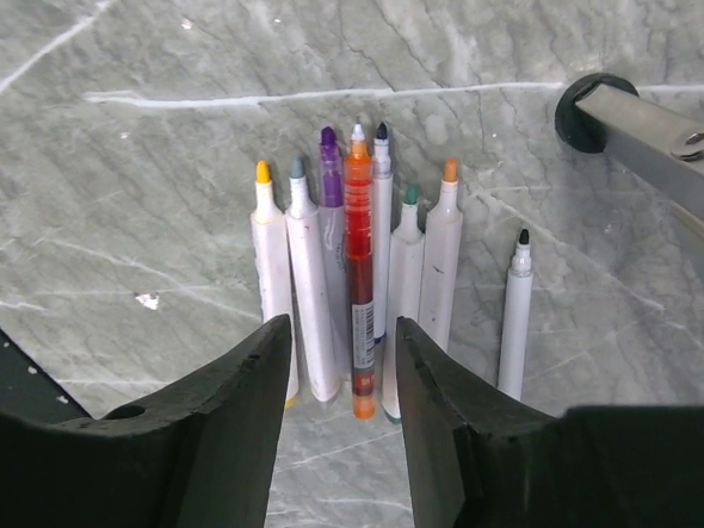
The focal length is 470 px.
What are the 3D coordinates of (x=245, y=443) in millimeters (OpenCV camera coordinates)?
(-22, 36, 95)

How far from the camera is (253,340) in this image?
0.120 metres

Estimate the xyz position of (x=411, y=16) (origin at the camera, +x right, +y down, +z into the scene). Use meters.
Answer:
(0.017, -0.073, 0.137)

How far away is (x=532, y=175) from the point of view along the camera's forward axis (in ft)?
0.524

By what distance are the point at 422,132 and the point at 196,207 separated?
0.281 ft

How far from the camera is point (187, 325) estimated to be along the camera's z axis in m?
0.202

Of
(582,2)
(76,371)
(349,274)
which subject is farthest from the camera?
(76,371)

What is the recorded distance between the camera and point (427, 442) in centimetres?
7.9

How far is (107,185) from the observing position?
170mm

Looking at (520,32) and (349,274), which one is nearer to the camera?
(520,32)

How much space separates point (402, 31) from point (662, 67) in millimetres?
80

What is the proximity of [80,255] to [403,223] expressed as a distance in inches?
5.05

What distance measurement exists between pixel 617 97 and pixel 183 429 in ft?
0.429

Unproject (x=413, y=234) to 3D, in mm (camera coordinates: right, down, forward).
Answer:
(22, -11, 168)

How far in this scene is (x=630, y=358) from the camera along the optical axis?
0.198 meters

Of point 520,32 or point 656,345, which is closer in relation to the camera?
point 520,32

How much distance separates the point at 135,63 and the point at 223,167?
0.135 ft

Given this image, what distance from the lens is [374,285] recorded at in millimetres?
174

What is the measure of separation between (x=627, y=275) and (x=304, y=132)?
0.132 m

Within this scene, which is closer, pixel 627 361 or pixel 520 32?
pixel 520 32

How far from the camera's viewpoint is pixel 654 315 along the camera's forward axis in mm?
186

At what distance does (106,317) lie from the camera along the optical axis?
202mm

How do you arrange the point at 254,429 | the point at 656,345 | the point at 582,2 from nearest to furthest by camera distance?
the point at 254,429 < the point at 582,2 < the point at 656,345
